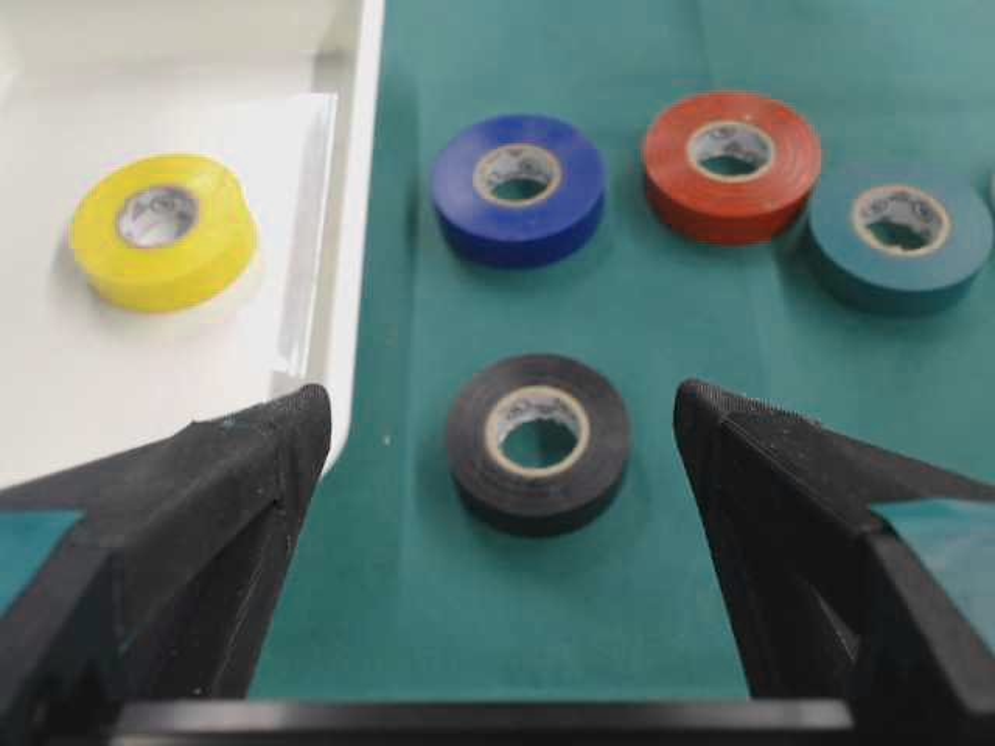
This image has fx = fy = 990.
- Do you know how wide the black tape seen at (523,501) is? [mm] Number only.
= 64
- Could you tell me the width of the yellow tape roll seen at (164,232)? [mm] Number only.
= 71
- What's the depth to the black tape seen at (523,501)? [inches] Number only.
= 13.3
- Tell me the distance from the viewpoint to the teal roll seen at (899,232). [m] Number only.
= 0.413
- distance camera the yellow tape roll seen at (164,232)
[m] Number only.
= 0.424
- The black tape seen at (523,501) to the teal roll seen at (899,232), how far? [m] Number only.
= 0.204
